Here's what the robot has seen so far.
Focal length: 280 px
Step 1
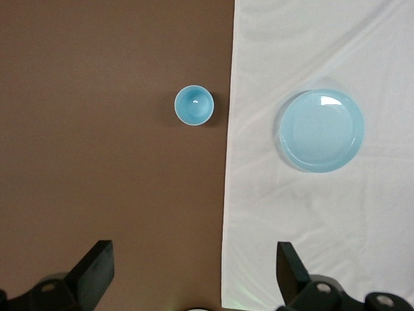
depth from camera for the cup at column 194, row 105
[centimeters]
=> The depth is 60.8 centimeters.
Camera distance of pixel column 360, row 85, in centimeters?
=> Close to 59.3 centimeters.
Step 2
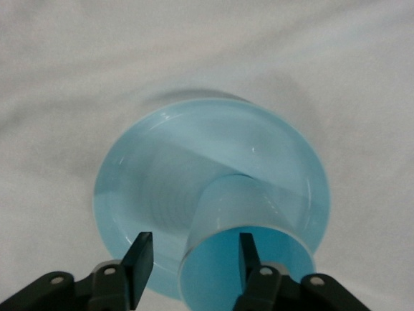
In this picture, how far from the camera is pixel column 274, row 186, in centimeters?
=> About 22.6 centimeters from the camera.
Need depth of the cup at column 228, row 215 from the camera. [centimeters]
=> 16.2 centimeters.
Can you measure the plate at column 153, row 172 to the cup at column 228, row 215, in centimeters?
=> They're about 8.5 centimeters apart.
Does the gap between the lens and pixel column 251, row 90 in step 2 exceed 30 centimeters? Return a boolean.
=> False
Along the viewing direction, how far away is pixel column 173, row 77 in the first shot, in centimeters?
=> Depth: 61.3 centimeters.
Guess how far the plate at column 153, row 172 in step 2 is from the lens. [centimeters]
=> 22.3 centimeters from the camera.
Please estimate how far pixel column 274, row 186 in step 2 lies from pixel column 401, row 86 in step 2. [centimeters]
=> Just about 11.8 centimeters.
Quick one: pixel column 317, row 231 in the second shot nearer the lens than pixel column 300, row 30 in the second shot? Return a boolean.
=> False
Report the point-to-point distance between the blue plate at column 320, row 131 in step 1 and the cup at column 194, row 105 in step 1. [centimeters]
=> It's about 28.7 centimeters.
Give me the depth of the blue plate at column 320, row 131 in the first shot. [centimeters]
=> Approximately 61.1 centimeters.
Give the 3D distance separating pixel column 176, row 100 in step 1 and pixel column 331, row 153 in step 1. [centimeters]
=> Approximately 36.2 centimeters.
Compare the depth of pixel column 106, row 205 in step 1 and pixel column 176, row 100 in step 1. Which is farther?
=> Pixel column 106, row 205 in step 1 sits farther back.
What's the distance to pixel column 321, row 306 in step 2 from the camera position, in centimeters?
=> Roughly 9.4 centimeters.
